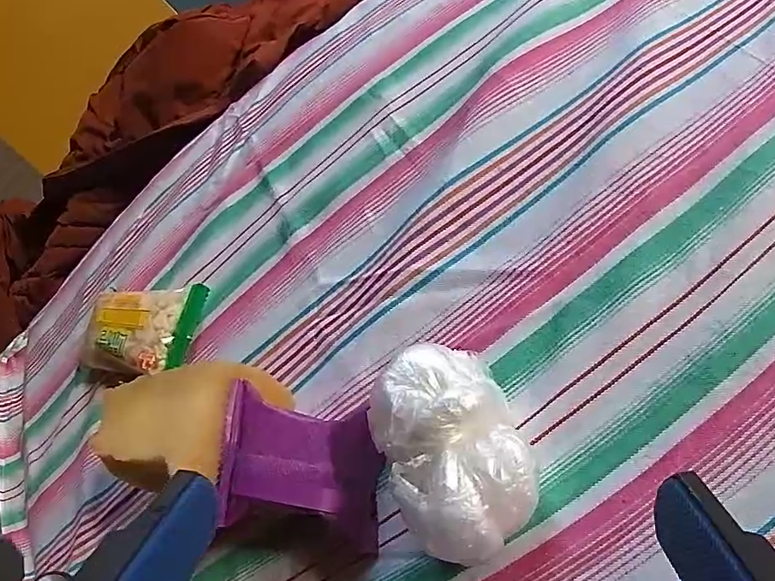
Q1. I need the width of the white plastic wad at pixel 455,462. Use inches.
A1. Around 1.6 in.

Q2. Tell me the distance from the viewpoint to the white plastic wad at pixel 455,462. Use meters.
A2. Around 0.147 m.

